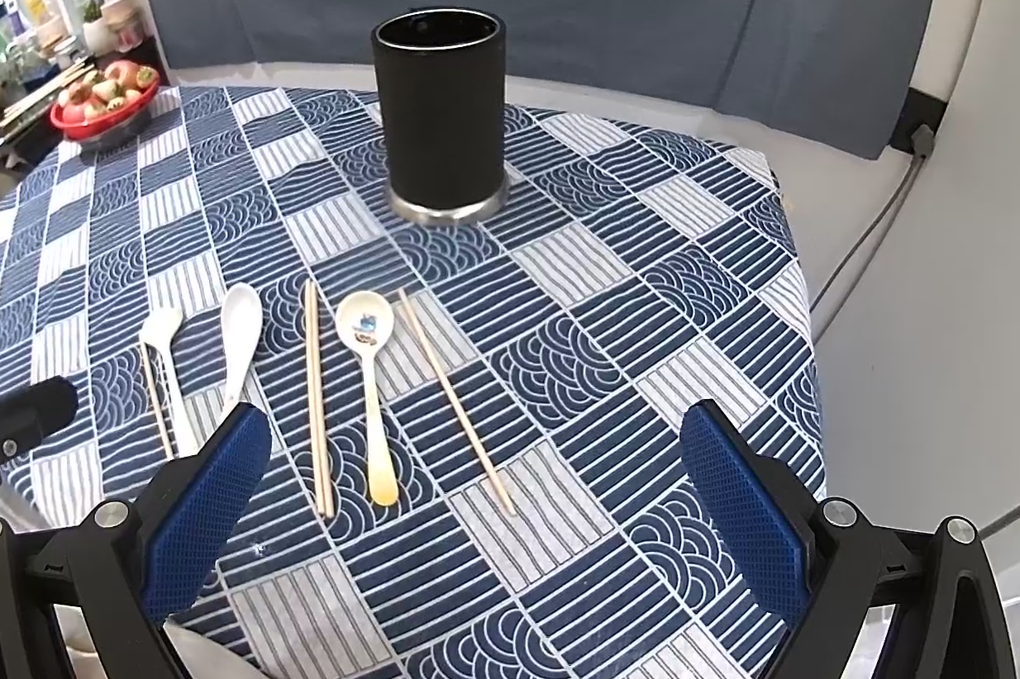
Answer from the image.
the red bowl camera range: 52 cm
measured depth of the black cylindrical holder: 34 cm
